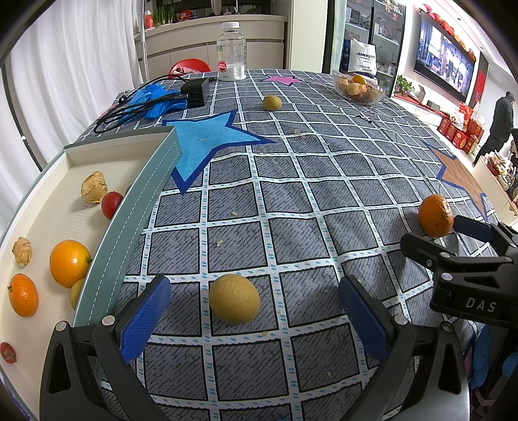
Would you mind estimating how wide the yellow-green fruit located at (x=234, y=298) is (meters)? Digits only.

0.025

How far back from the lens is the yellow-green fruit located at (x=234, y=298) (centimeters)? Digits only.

8.6

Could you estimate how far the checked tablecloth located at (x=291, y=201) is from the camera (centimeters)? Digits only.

15.3

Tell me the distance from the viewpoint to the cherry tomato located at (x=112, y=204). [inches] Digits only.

4.9

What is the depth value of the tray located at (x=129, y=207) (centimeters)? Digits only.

11.4

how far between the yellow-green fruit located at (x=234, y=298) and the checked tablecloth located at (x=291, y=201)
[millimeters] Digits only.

92

